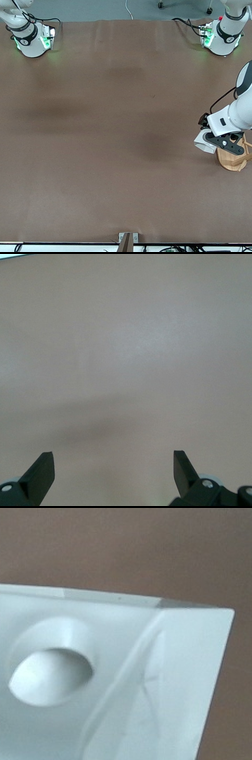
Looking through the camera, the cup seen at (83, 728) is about 114mm away.
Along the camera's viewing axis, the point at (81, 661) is 125mm out.
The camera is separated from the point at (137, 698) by 128mm.
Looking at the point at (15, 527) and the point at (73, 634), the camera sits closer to the point at (73, 634).
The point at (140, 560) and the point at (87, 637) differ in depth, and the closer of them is the point at (87, 637).
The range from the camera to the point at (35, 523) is 364mm.
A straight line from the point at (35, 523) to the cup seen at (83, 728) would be 287mm long.
